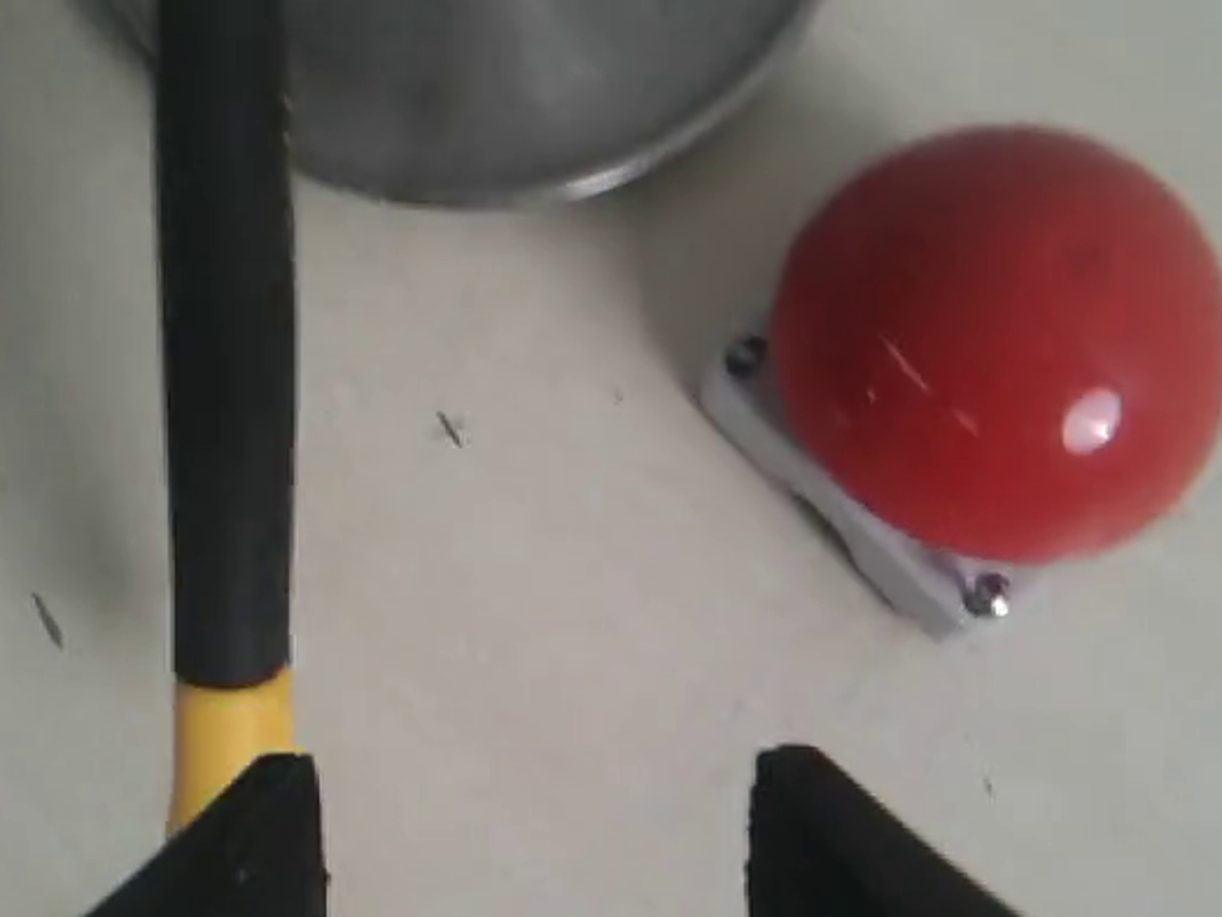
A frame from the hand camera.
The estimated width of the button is 9 centimeters.
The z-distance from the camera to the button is 21 centimeters.
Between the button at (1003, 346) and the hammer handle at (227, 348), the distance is 14 centimeters.
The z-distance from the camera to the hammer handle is 18 centimeters.
